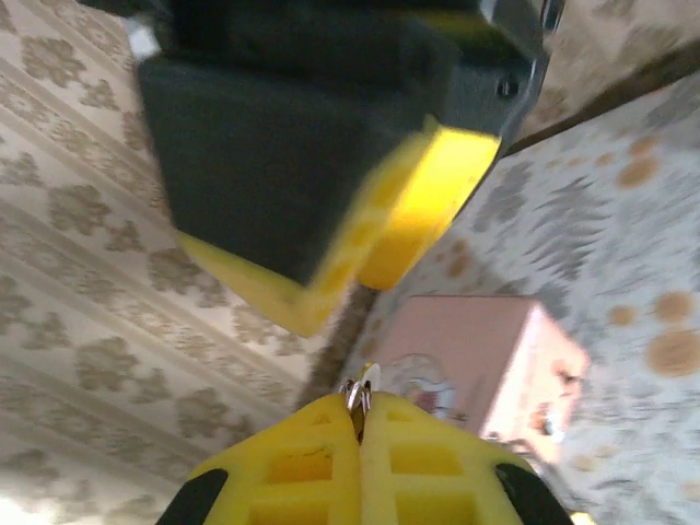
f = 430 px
Which of these is closer to the viewer: the key seen at (360,392) or the spot at (667,245)? Answer in JSON. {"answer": "key seen at (360,392)"}
Tell me which of the spot at (620,485) and the spot at (222,293) sits nearer to the lens. Answer in JSON. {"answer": "spot at (620,485)"}
Tell which is farther away: the spot at (124,222) or the spot at (63,503). Answer in JSON. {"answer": "spot at (124,222)"}
Using depth, how far is the key seen at (360,392) from the spot at (667,245) in centimetres? Answer in JSON. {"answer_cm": 39.5}
How far away does the spot at (235,187) sit from the point where this was shot in centimetres? Answer in JSON. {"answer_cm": 7.8}
Tell me the distance from the viewpoint to the spot at (115,113). Measure in centimetres. Answer in JSON. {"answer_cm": 57.1}
